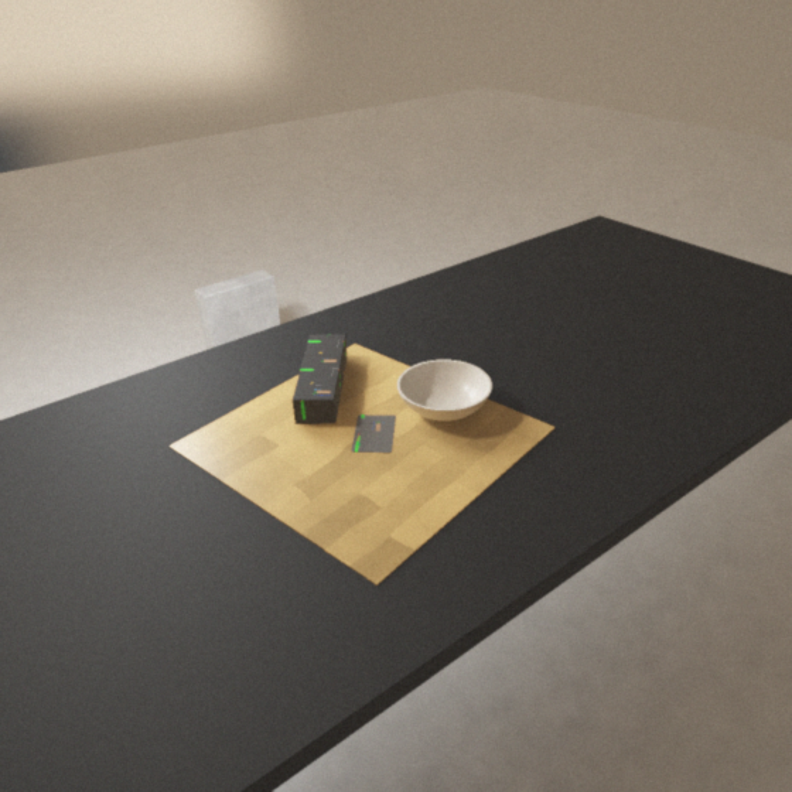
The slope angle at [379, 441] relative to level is 0 degrees.
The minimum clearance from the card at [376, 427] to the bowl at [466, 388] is 24 mm.
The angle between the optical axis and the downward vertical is 57 degrees.
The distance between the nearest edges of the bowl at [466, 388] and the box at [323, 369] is 86 mm.
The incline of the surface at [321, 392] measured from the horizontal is 1 degree.
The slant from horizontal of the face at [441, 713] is 0 degrees.
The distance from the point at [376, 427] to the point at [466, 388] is 151 mm.
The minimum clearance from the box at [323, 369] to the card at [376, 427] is 29 mm.
